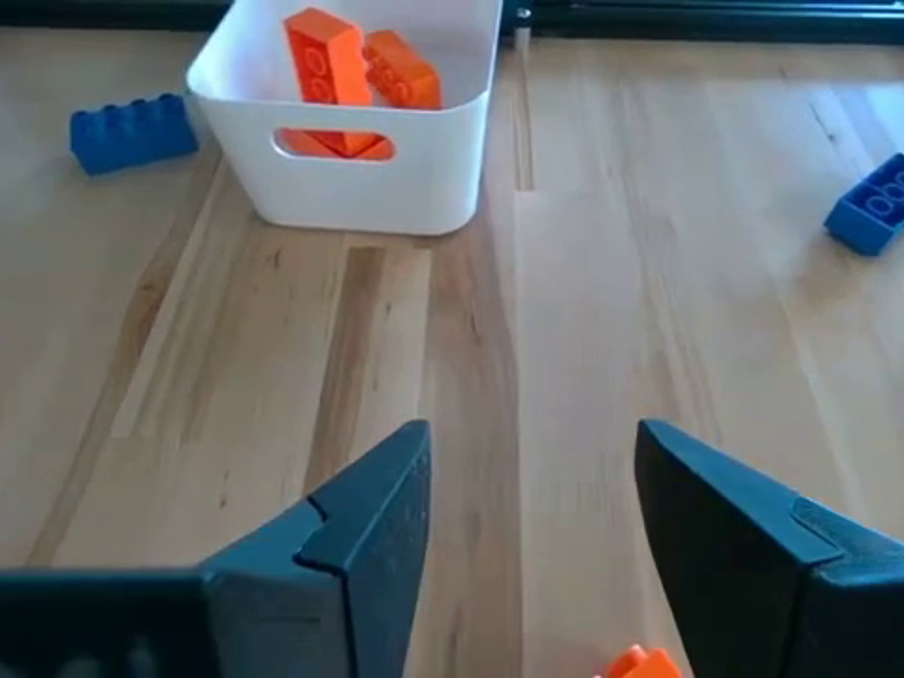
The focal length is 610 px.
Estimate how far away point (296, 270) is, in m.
0.319
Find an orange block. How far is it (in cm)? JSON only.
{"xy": [405, 78], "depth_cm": 36.5}
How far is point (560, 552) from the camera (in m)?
0.236
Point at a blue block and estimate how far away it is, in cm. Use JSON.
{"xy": [882, 206], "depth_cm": 33.2}
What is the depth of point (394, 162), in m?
0.290
